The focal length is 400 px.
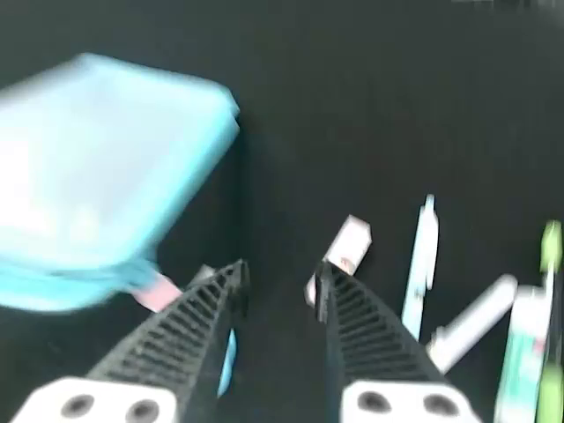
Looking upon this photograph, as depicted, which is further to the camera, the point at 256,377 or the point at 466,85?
the point at 466,85

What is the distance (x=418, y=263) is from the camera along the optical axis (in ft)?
0.898

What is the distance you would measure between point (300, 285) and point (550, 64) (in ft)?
0.923

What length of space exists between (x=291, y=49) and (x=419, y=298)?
0.734ft

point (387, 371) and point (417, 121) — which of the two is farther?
point (417, 121)

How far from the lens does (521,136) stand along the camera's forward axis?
31.0 centimetres

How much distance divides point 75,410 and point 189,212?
215mm

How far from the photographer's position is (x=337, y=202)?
0.290m

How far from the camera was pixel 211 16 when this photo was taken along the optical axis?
354mm

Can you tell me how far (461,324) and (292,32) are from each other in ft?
0.873

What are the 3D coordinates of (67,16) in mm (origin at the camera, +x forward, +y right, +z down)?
(353, -185, -169)

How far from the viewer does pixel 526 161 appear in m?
0.303

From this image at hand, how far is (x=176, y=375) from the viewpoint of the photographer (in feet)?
0.273

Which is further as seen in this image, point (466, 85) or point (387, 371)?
point (466, 85)

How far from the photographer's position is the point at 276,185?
0.294 m

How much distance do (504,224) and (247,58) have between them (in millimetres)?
237

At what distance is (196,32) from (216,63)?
1.54 inches

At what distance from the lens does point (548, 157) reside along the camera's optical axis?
0.304 meters

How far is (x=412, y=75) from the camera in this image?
0.331 metres

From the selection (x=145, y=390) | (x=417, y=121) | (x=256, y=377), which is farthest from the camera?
(x=417, y=121)

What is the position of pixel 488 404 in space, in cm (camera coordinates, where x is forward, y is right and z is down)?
(24.6, 13.0, 12.1)

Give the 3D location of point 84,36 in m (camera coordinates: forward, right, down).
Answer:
(0.345, -0.165, -0.147)

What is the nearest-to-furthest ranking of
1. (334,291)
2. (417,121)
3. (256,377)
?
1. (334,291)
2. (256,377)
3. (417,121)
